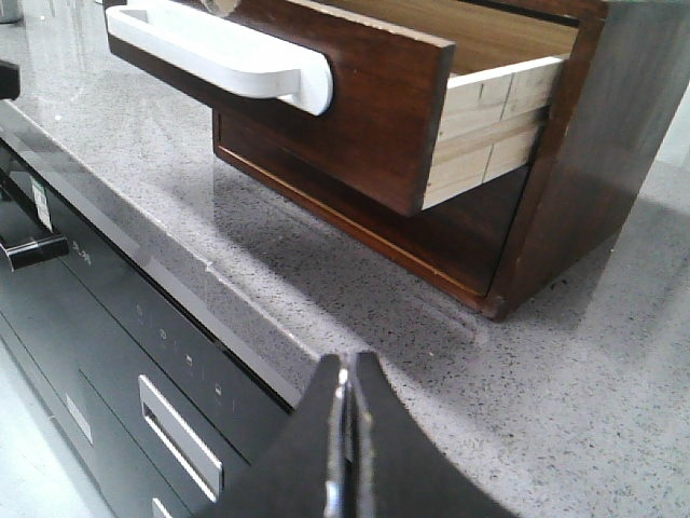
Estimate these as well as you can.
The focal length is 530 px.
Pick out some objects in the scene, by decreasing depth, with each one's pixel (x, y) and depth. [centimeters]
- black cabinet: [163, 418]; 62.3 cm
- brown wooden drawer box: [484, 148]; 27.7 cm

